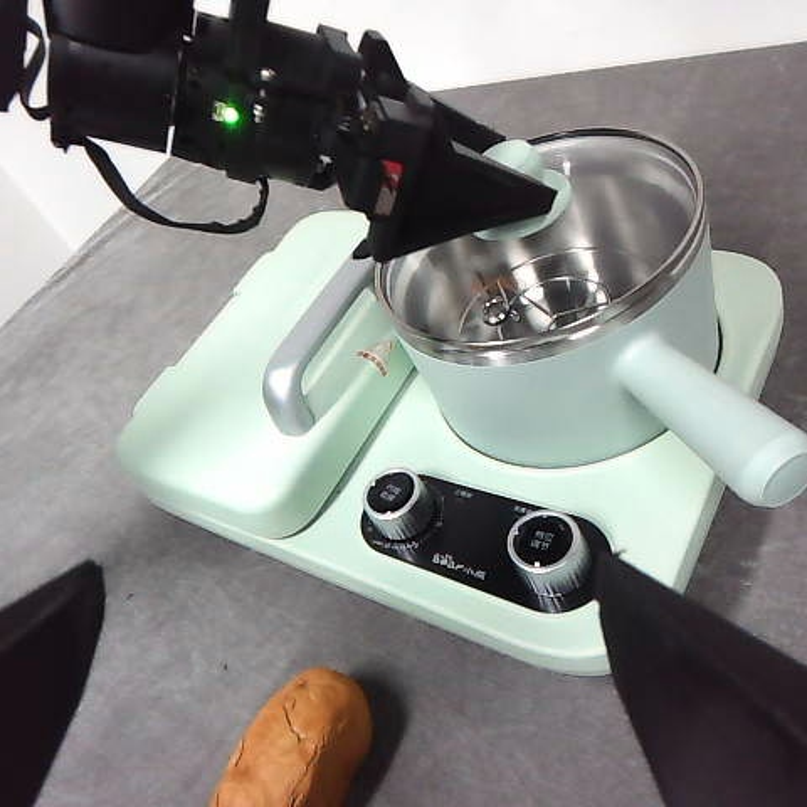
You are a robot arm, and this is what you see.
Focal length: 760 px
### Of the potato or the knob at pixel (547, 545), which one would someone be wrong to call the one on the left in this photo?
the knob

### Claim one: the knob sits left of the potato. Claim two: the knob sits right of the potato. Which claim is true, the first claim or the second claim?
the second claim

